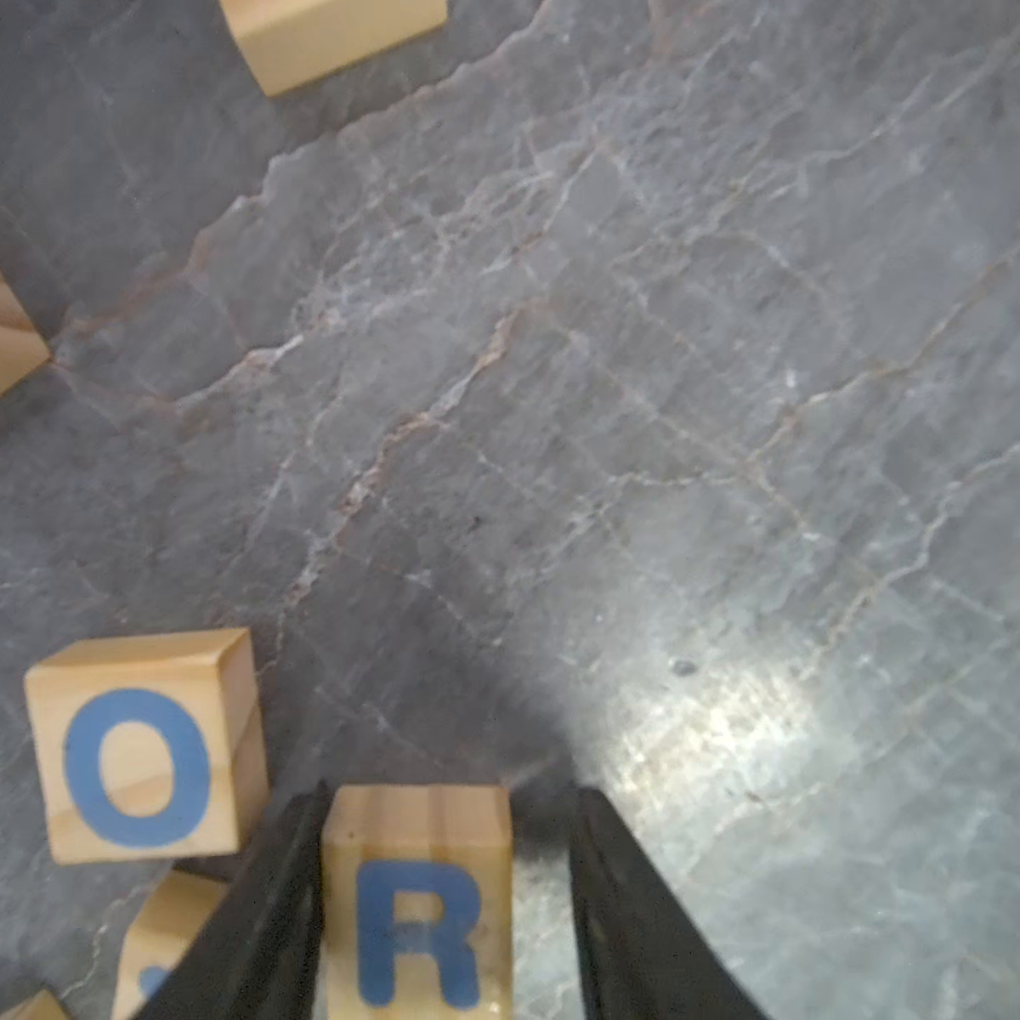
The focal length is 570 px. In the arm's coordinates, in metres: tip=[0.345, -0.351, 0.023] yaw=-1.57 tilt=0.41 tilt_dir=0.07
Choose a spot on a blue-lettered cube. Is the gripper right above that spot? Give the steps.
Blue-lettered cube: at (147, 720)
Spot straight below the gripper: (431, 826)
Error right in the image ≈ -0.042 m
Error up in the image ≈ 0.021 m
Image right, in the arm's axes = (cos(yaw), sin(yaw)) = (cos(-1.57), sin(-1.57)) = (0.001, -1.000)
Image up, in the arm's axes = (-sin(yaw), cos(yaw)) = (1.000, 0.001)
Move = error right × image right + error up × image up = -0.042 × (0.001, -1.000) + 0.021 × (1.000, 0.001) = (0.021, 0.042) m
New position = tip + move = (0.345, -0.351) + (0.021, 0.042) = (0.366, -0.309) m
Length of the move = √(0.021² + 0.042²) = 0.047 m
Lined up (within 0.02 m)? 0.047 ≥ 0.02, so no
